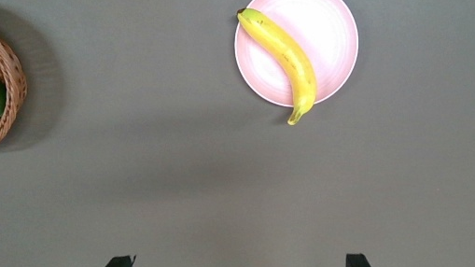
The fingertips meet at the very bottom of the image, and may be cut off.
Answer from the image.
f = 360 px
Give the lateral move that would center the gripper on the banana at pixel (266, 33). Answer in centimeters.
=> 1.9 centimeters to the right.
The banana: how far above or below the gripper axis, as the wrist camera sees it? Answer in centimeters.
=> 16.1 centimeters up.
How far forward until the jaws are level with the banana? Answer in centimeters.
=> About 40.5 centimeters.
